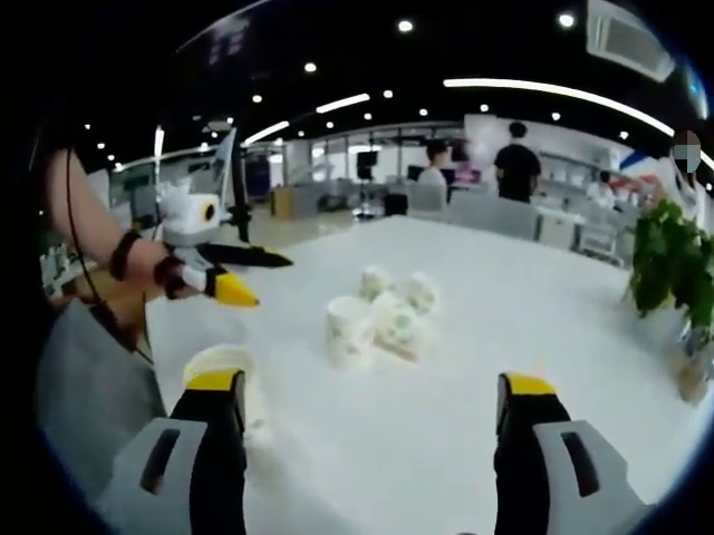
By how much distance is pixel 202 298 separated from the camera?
438 millimetres

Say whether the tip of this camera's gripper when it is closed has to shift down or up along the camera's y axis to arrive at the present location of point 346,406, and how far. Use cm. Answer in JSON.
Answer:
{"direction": "down", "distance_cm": 9.3}

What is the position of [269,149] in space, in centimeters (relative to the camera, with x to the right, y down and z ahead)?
(-254.4, -312.1, 509.1)

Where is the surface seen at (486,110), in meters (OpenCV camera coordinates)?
(2.419, -3.313, 3.586)

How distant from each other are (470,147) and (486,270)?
279.6cm

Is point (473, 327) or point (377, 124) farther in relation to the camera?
point (377, 124)

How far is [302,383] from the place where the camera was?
25.7 centimetres

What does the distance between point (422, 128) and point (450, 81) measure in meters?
2.45

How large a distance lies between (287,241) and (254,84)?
2940 millimetres

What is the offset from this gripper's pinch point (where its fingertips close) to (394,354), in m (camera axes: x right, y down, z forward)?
(0.023, 0.058, 0.180)

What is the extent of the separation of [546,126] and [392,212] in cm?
383.4

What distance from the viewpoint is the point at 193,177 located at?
436.1cm

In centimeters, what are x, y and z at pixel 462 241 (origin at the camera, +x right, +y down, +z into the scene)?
(34.4, -11.3, 82.3)

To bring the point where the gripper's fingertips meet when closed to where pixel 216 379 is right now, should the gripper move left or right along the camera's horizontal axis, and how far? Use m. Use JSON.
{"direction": "left", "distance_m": 0.082}

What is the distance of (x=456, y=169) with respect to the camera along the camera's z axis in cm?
272.6

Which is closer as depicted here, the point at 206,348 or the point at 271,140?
the point at 206,348

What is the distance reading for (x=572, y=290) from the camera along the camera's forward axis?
0.45m

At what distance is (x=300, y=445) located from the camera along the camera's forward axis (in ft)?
0.59

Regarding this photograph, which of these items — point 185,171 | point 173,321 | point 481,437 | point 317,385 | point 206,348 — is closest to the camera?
point 481,437

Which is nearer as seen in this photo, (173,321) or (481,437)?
(481,437)

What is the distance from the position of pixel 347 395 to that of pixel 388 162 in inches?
232.73

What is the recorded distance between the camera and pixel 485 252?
2.330ft

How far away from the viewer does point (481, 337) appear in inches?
13.03

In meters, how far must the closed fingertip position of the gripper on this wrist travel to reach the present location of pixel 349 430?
0.13

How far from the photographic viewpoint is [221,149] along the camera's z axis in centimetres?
53.8

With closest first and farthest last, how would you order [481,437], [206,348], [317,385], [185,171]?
[481,437] → [317,385] → [206,348] → [185,171]

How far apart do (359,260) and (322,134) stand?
19.185ft
